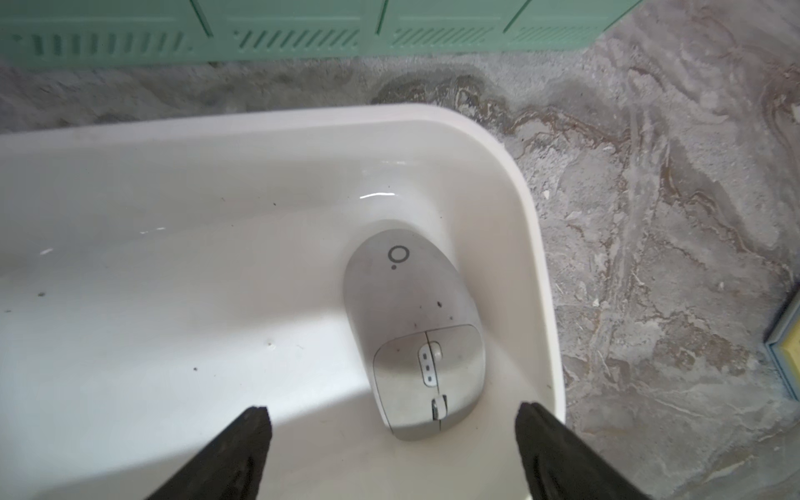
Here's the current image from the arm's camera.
1. I need the width of the grey mouse @ <416, 329>. Use mm. Return JSON.
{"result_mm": 61}
2. So how far is the grey mouse @ <416, 329> from the box @ <532, 225>, in mm? Return JSON.
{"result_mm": 64}
